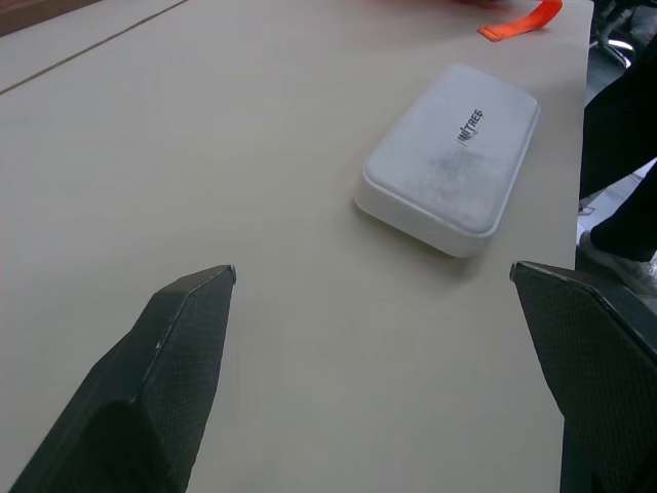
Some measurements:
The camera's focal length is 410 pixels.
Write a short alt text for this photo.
A pale rounded case lies on a light tabletop in front of two dark gripper fingers, with an orange strap near the far edge.
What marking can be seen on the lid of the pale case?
There is dark printed lettering on the lid, along with a greyish smudge.
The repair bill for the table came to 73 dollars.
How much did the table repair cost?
The table repair cost 73 dollars.
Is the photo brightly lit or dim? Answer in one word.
Dim
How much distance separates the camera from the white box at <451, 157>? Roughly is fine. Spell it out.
Nine inches
